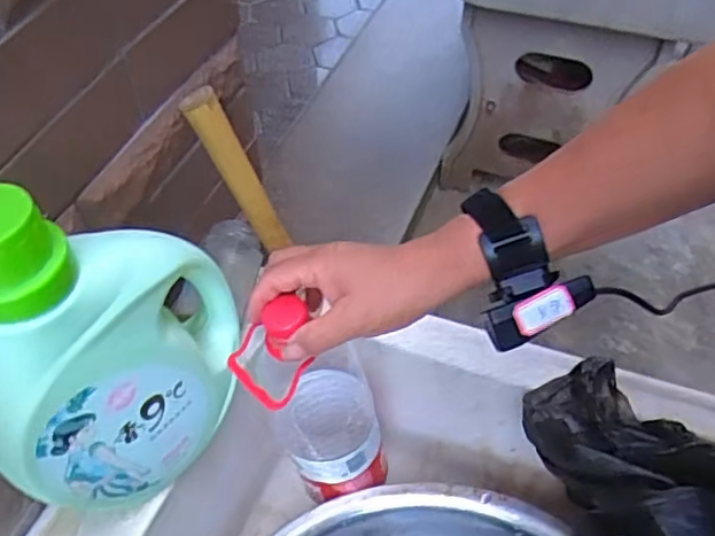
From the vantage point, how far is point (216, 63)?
0.588 m

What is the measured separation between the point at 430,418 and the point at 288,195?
4.326 ft

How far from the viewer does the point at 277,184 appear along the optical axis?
188.0 cm

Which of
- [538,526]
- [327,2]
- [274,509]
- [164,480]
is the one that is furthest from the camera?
[327,2]

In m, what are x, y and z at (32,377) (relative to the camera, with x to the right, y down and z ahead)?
(-0.180, 0.061, 0.361)

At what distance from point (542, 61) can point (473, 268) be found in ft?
4.198

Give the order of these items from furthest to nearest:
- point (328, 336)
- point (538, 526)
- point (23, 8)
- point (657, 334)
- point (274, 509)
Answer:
1. point (657, 334)
2. point (274, 509)
3. point (538, 526)
4. point (328, 336)
5. point (23, 8)

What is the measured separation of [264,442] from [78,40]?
0.434 metres

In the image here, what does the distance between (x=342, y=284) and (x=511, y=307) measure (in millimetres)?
109

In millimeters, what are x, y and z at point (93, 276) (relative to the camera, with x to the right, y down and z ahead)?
(-149, 5, 371)

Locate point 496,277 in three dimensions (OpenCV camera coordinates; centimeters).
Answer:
(8.8, 0.6, 43.4)

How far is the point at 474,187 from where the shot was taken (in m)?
1.892

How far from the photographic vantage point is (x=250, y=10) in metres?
2.361

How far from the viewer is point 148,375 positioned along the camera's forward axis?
1.409 ft

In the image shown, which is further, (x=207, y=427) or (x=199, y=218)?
(x=199, y=218)

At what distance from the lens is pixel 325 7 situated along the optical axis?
2.400 meters

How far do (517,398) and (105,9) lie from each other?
1.445 ft

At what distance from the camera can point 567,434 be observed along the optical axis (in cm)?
51.4

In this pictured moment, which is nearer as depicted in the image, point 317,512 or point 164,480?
point 164,480

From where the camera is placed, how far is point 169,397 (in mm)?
461

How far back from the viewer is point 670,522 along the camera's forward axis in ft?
1.473

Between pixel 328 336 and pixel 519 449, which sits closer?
pixel 328 336

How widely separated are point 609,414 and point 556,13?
3.294 feet
